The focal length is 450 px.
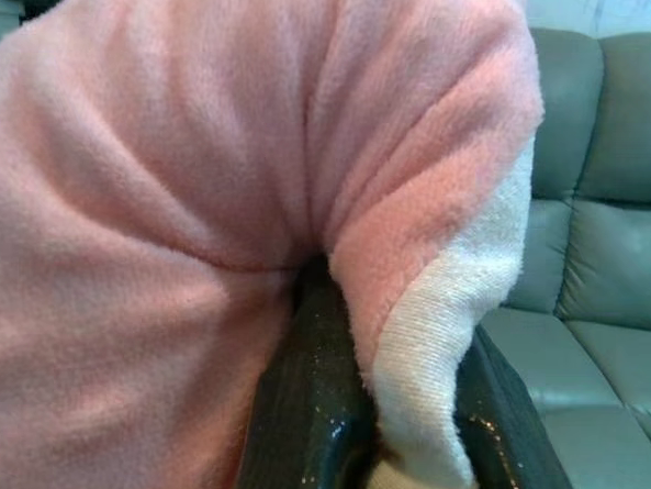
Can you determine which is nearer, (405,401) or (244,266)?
(405,401)

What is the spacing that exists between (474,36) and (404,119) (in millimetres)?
16

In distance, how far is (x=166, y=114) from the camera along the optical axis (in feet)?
0.24

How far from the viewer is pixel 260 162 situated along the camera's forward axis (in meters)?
0.08

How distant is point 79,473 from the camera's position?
70mm

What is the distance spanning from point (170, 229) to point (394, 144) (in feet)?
0.13

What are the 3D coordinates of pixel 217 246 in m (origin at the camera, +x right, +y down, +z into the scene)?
(-0.019, 0.000, 0.080)

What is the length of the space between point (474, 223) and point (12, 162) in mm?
70

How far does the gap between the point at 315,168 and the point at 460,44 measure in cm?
3.0

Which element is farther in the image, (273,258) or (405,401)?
(273,258)

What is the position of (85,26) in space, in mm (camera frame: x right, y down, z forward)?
(-42, -38, 79)

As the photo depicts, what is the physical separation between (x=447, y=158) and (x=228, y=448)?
58mm

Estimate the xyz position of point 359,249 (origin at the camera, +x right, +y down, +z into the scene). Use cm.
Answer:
(0.5, 0.1, 6.6)

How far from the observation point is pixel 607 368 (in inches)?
33.37

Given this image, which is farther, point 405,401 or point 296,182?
point 296,182

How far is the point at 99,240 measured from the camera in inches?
2.76

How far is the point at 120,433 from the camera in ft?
0.23

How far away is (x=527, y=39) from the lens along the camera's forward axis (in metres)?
0.07

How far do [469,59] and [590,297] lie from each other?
1.06 meters

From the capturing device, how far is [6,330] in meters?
0.07

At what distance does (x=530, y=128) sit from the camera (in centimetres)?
6.6
